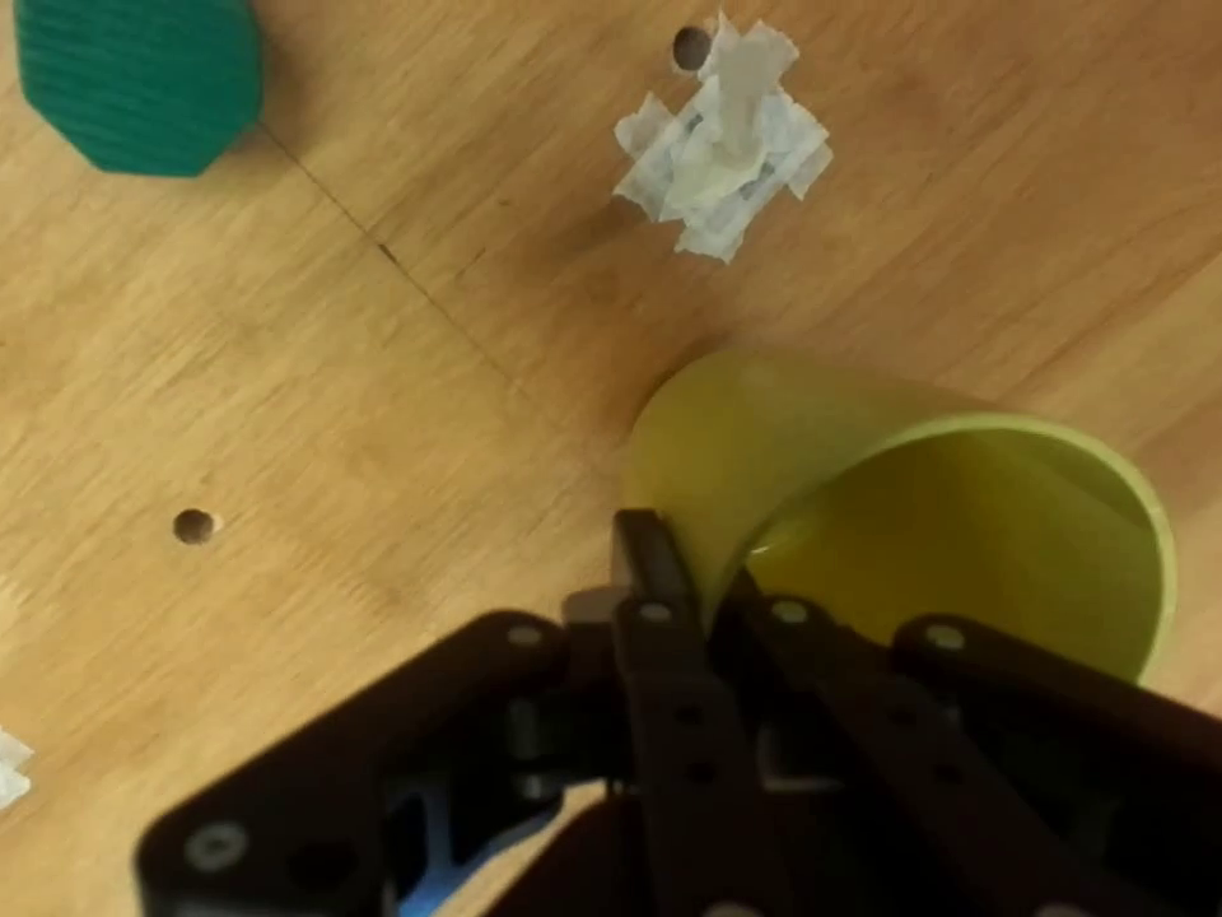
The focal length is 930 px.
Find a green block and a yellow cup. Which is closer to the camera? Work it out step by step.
Green block: pixel (140, 68), depth ≈ 15.2 cm
Yellow cup: pixel (904, 504), depth ≈ 20.8 cm
Compare the depths: 15.2 < 20.8
Answer: green block
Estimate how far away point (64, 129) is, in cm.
15.4
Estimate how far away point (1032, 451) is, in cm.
16.9
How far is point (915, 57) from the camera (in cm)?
21.7
